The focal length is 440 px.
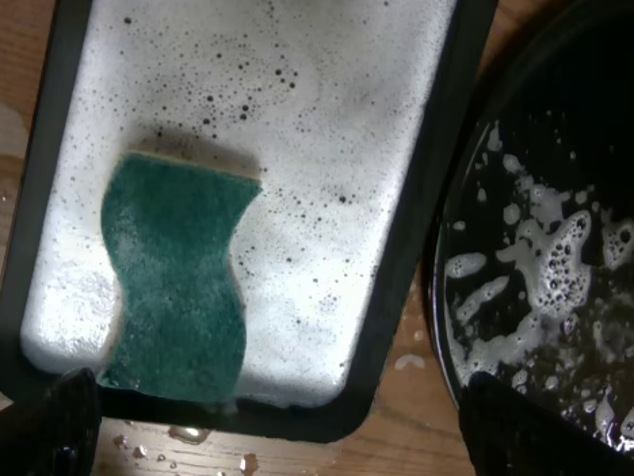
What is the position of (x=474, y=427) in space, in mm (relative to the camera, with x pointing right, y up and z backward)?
(32, -39, -93)

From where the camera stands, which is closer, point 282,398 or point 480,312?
point 282,398

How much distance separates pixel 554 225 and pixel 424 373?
5.00 inches

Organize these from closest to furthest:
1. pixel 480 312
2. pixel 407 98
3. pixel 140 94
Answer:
pixel 140 94 < pixel 407 98 < pixel 480 312

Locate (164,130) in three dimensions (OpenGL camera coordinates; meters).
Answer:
(-0.075, 0.052, -0.210)

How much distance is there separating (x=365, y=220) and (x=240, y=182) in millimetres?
76

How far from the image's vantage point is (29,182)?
19.9 cm

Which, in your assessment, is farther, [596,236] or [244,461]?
[596,236]

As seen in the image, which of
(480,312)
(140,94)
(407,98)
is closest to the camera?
(140,94)

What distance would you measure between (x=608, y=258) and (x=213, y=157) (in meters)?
0.273

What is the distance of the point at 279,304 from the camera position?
24.2cm

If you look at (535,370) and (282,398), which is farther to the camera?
(535,370)

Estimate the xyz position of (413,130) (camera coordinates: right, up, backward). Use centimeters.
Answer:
(5.3, 5.9, -24.9)

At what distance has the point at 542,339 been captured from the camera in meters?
0.309

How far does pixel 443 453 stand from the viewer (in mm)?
311

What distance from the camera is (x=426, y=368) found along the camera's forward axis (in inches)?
11.53

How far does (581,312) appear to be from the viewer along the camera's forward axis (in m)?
0.315

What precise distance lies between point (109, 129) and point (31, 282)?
0.277 ft

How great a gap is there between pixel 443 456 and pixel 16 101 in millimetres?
336

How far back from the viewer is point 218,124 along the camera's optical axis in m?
0.216

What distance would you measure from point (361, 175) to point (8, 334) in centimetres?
19.9

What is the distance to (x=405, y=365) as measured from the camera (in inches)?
11.33

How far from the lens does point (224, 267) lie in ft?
0.697
